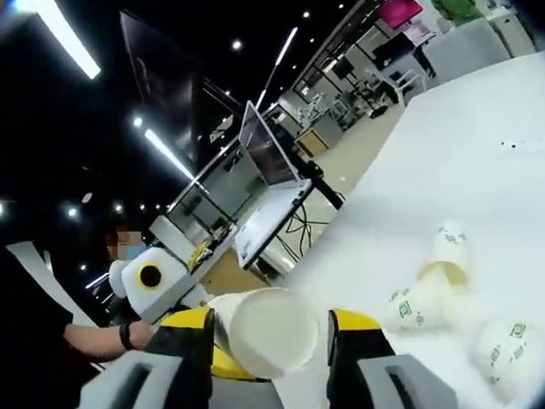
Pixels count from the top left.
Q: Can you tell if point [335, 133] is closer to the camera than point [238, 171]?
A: Yes.
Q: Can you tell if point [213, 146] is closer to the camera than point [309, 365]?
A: No.
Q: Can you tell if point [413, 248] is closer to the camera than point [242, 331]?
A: No.
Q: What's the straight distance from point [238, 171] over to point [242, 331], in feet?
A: 18.6
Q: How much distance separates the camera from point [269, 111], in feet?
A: 18.3
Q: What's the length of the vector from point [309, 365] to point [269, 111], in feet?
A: 20.0
